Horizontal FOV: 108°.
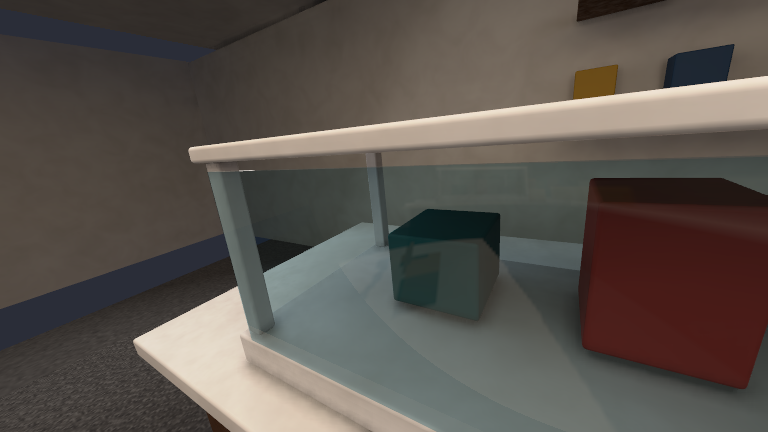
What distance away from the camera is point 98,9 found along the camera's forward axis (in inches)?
118.96

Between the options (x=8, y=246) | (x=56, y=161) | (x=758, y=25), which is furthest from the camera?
(x=56, y=161)

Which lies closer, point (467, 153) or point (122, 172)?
point (467, 153)

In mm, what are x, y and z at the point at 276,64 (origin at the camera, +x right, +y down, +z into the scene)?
(-1503, -2119, 3943)

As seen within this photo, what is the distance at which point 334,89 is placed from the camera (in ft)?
11.671

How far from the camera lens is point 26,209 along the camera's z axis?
3.672 metres

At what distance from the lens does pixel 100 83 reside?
417.3cm

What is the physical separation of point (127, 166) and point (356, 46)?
13.596 feet

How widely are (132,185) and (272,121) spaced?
8.412ft

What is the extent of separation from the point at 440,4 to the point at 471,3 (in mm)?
298

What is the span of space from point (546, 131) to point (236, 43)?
5248 millimetres

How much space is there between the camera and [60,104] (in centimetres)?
385.8

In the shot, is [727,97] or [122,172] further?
[122,172]

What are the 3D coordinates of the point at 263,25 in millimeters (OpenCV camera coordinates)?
(-1633, -2582, 3821)

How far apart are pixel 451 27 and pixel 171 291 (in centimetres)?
441.1

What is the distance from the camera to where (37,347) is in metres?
2.715

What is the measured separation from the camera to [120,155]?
4416mm

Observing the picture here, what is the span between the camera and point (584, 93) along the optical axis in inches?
86.39

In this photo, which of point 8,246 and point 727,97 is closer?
point 727,97

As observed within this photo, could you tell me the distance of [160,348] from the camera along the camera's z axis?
3.150ft

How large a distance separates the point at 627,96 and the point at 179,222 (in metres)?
6.318

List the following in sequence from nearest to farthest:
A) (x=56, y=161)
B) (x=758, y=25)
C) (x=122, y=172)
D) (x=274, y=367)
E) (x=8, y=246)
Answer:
(x=274, y=367)
(x=758, y=25)
(x=8, y=246)
(x=56, y=161)
(x=122, y=172)

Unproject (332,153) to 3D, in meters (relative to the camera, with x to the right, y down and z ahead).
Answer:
(-0.083, -0.101, 0.456)
